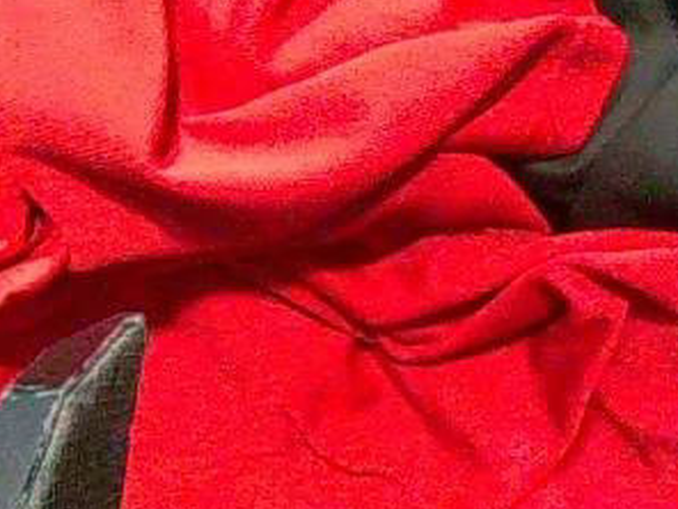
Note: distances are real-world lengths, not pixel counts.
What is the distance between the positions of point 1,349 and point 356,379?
0.098 meters

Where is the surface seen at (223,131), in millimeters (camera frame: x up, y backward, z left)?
(29, -219, 27)

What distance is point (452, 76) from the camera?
0.221m

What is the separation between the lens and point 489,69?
224 millimetres

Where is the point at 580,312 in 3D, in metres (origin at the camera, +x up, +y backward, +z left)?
(-0.014, -0.231, -0.059)

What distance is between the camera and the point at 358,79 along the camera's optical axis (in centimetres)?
21.9

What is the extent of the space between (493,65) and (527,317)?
2.55 inches

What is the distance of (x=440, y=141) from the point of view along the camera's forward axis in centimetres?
22.8

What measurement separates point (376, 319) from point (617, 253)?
6.5 centimetres

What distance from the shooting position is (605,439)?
233 millimetres

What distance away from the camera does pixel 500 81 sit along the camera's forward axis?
22.8cm

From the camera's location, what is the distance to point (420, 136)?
8.76 inches

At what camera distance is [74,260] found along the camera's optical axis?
0.233 meters

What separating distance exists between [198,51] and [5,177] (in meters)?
0.059

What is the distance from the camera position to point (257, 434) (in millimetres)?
257

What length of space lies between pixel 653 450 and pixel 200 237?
12.0 cm

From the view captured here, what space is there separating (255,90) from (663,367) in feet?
0.392

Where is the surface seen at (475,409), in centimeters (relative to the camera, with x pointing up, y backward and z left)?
(-4.0, -24.7, -3.5)
